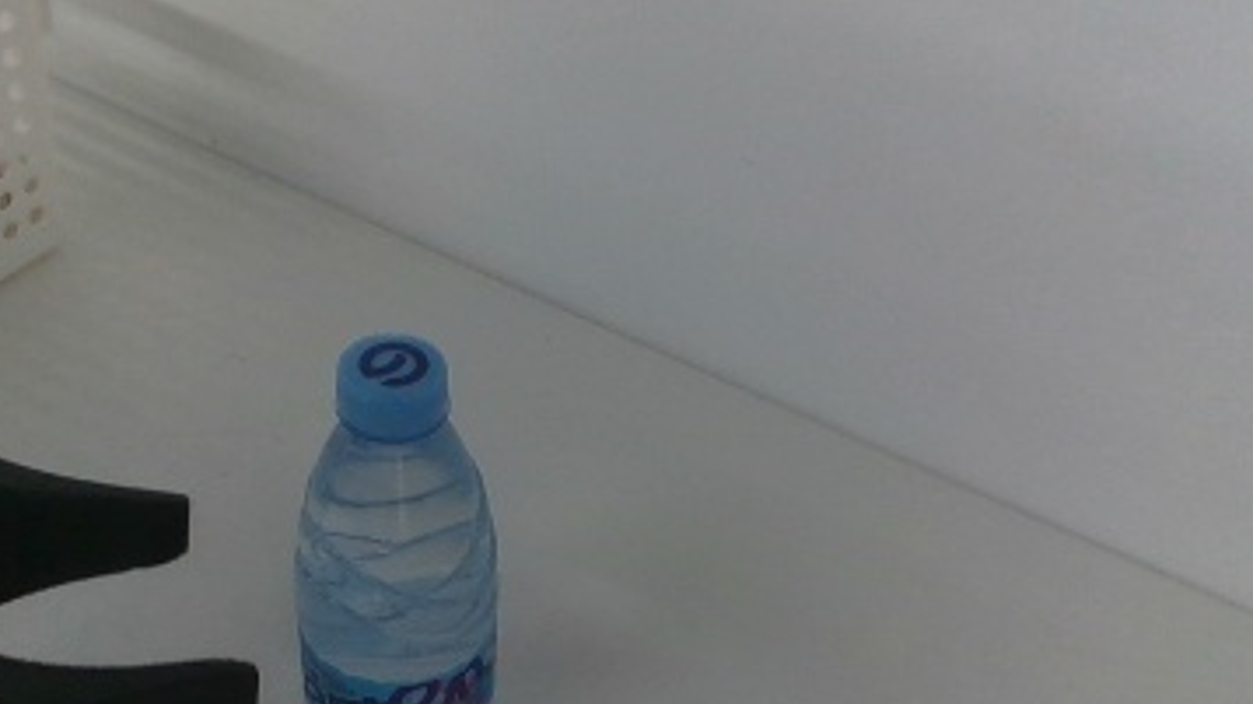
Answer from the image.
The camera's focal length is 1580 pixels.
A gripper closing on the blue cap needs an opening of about 1.2 in.
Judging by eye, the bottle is 18.2 in from the camera.
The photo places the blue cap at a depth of 17.6 in.
